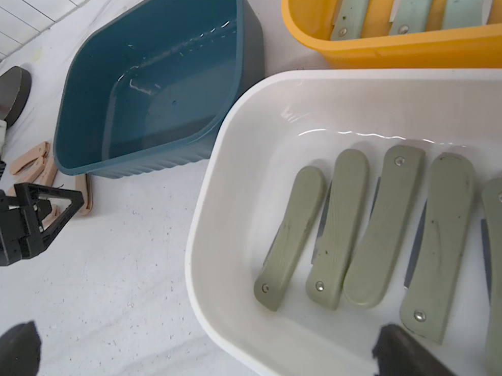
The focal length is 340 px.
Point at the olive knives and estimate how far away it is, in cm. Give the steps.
Pixel: (381, 222)
Edges: (359, 305), (410, 146)
Size in the image = sqrt((410 - 359)^2 + (305 - 146)^2) = 167 px
Actual size ≈ 9.8 cm
Depth = focal length * actual size / size in the image = 340 * 9.8 / 167 = 20.0 cm
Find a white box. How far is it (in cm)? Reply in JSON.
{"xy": [259, 95], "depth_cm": 24.0}
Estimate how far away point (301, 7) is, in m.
0.256
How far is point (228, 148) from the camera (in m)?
0.245
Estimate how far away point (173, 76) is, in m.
0.395
